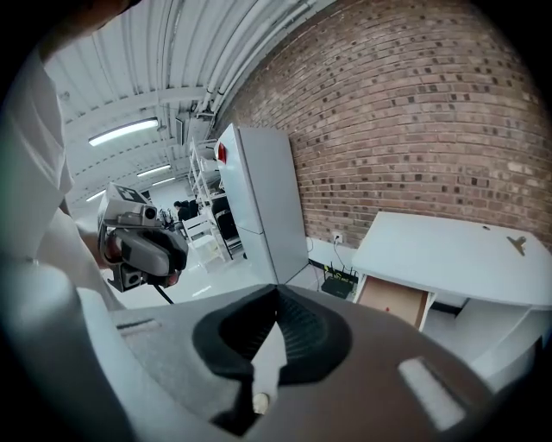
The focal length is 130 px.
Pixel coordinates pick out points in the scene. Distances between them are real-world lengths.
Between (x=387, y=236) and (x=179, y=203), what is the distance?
458.0 cm

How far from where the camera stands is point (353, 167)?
863 millimetres

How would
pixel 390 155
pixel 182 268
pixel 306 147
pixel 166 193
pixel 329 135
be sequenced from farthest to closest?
pixel 166 193
pixel 306 147
pixel 329 135
pixel 390 155
pixel 182 268

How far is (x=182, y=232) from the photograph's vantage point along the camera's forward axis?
3.73 m

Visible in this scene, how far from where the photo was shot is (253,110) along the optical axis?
4.666 feet

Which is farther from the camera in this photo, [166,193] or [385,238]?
[166,193]

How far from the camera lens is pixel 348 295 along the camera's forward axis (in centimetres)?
100.8

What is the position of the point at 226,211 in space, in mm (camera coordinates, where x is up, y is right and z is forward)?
(138, -810, 2028)

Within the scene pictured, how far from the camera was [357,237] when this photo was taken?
3.391 ft

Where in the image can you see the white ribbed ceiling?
[173,53]

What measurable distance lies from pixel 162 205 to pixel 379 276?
619.3 centimetres

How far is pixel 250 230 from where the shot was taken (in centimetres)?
117.7

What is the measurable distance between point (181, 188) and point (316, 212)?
5508mm

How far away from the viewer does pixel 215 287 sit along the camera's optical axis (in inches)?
59.82

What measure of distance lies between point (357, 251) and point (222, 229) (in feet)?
6.38

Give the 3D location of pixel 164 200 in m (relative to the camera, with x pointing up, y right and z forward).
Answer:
(0.778, -4.413, 4.159)

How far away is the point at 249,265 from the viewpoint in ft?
6.04

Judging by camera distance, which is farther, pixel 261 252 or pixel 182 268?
pixel 261 252
